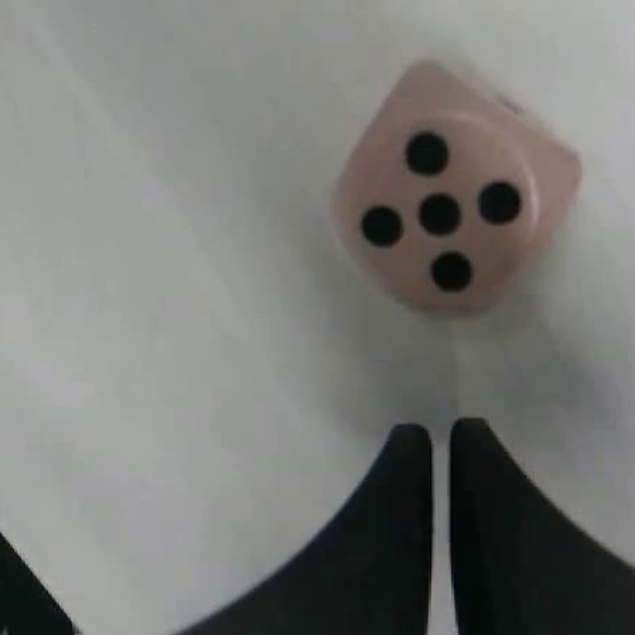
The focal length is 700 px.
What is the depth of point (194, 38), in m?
0.120
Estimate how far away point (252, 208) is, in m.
0.128
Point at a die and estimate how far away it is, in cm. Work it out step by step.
Position in the image: (456, 187)
Endpoints: (386, 290), (510, 105)
Size in the image = √((510 − 386)² + (290 − 105)²) = 223 px
Real size ≈ 3.1 cm
Distance from the camera = focal length × real size ÷ size in the image = 700 × 3.1 ÷ 223 = 9.7 cm
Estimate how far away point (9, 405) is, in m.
0.152
